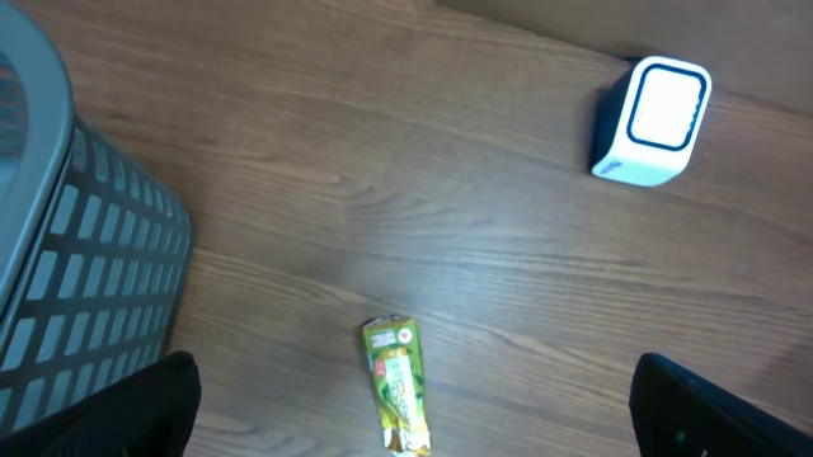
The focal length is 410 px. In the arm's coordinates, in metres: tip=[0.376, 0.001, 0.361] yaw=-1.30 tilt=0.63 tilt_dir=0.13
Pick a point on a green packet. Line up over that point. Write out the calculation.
Green packet: at (388, 331)
Spot straight below the gripper: (371, 316)
Error right in the picture ≈ 0.016 m
Error up in the picture ≈ -0.014 m
Picture right, in the arm's axes = (cos(yaw), sin(yaw)) = (cos(-1.30), sin(-1.30)) = (0.267, -0.964)
Picture up, in the arm's axes = (-sin(yaw), cos(yaw)) = (0.964, 0.267)
Move = error right × picture right + error up × picture up = 0.016 × (0.267, -0.964) + (-0.014) × (0.964, 0.267) = (-0.009, -0.019) m
New position = tip + move = (0.376, 0.001) + (-0.009, -0.019) = (0.367, -0.018) m
Distance to move = √((-0.009)² + (-0.019)²) = 0.021 m
Already lined up (within 0.02 m)? 0.021 ≥ 0.02, so no
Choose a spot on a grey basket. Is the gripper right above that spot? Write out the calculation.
Grey basket: at (97, 227)
Spot straight below the gripper: (371, 316)
Error right in the picture ≈ -0.175 m
Error up in the picture ≈ 0.059 m
Picture right, in the arm's axes = (cos(yaw), sin(yaw)) = (cos(-1.30), sin(-1.30)) = (0.267, -0.964)
Picture up, in the arm's axes = (-sin(yaw), cos(yaw)) = (0.964, 0.267)
Move = error right × picture right + error up × picture up = -0.175 × (0.267, -0.964) + 0.059 × (0.964, 0.267) = (0.010, 0.184) m
New position = tip + move = (0.376, 0.001) + (0.010, 0.184) = (0.386, 0.185) m
Distance to move = √(0.010² + 0.184²) = 0.184 m
Lined up (within 0.02 m)? 0.184 ≥ 0.02, so no
